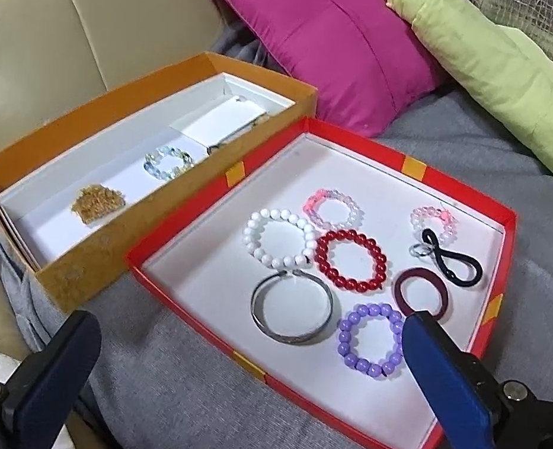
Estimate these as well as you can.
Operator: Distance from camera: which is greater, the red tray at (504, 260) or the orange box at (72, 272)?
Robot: red tray
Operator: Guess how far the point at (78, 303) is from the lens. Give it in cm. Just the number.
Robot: 25.8
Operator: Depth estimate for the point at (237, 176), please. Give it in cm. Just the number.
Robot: 34.7
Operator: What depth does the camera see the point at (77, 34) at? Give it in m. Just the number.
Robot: 0.381
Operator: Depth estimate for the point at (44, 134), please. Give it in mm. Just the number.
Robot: 337
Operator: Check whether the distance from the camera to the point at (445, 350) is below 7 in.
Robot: Yep
